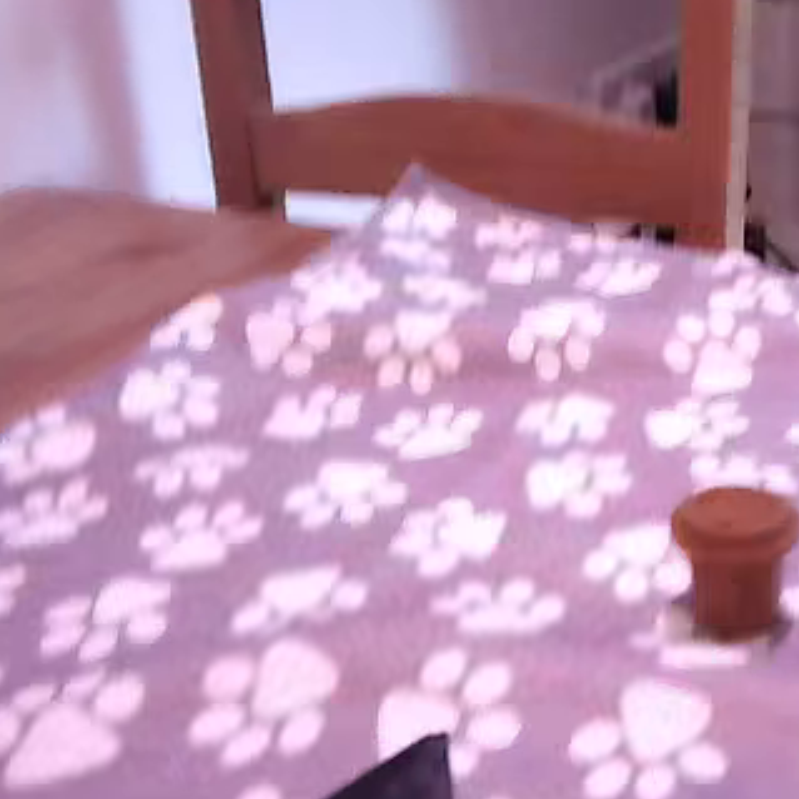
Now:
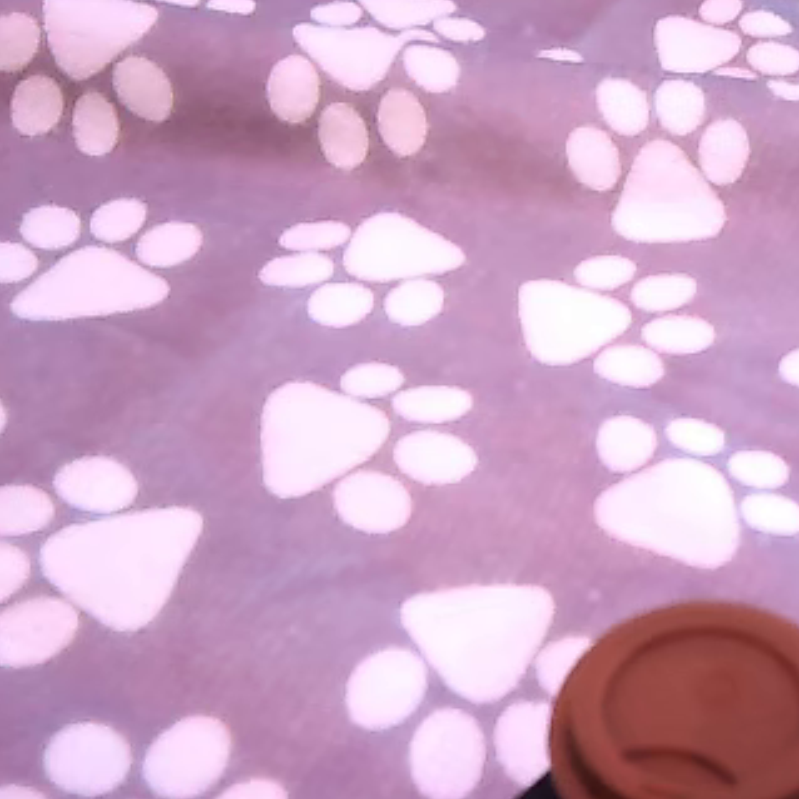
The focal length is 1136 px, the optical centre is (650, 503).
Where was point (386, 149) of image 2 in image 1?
[570, 365]
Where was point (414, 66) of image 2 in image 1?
[580, 326]
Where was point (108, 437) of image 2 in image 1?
[457, 491]
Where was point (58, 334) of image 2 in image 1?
[423, 460]
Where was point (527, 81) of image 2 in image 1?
[638, 325]
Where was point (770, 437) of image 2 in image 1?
[780, 461]
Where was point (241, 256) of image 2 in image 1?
[503, 421]
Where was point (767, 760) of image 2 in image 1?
[759, 503]
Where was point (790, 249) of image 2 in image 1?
[789, 385]
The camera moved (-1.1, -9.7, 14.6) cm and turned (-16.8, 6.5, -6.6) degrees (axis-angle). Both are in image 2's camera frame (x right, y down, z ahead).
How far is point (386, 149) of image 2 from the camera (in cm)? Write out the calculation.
Same point in image 1: (570, 365)
Lens distortion: small
With the camera's turn undone = (570, 365) rotated by (16.8, -6.5, 6.6) degrees = (464, -18)
Disparity in y = -18 - 149 = -167 px
Pixels from centre = -18 - 503 = -521 px
Depth = (focal length · move down - pixels from centre · move ahead) / disparity = (1136 · (-9.7) - (-521) · 14.6) / (-167) = (-11019.2 - (-7606.6)) / (-167) = -3412.6 / (-167) = 20.4 cm
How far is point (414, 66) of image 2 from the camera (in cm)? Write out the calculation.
Same point in image 1: (580, 326)
Lens distortion: small
With the camera's turn undone = (580, 326) rotated by (16.8, -6.5, 6.6) degrees = (479, -63)
Disparity in y = -63 - 66 = -129 px
Pixels from centre = -63 - 503 = -566 px
Depth = (focal length · move down - pixels from centre · move ahead) / disparity = (1136 · (-9.7) - (-566) · 14.6) / (-129) = (-11019.2 - (-8263.6)) / (-129) = -2755.6 / (-129) = 21.4 cm
